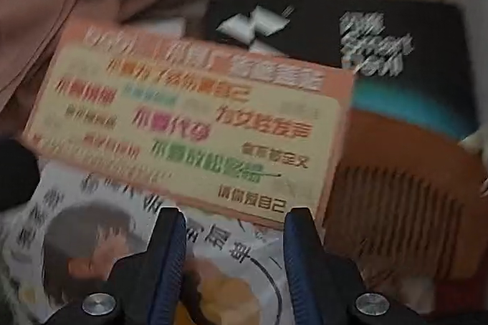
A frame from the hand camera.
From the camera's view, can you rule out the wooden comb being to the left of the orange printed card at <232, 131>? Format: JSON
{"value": "yes"}
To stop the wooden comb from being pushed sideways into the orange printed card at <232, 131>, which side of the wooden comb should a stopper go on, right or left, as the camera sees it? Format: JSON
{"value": "left"}
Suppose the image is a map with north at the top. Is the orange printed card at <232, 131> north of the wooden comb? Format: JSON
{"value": "yes"}
